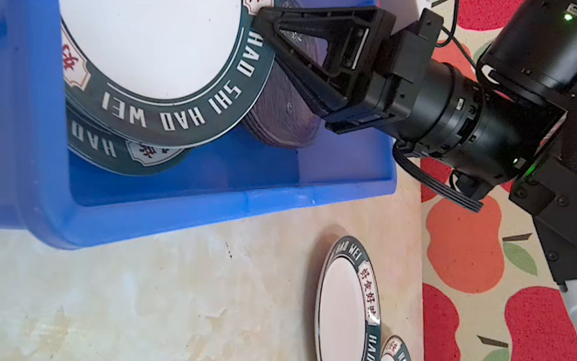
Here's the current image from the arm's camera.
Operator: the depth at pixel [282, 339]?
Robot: 420 millimetres
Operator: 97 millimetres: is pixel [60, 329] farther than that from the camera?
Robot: yes
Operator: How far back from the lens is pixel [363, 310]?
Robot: 582 millimetres
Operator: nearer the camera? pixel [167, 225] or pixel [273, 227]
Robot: pixel [167, 225]
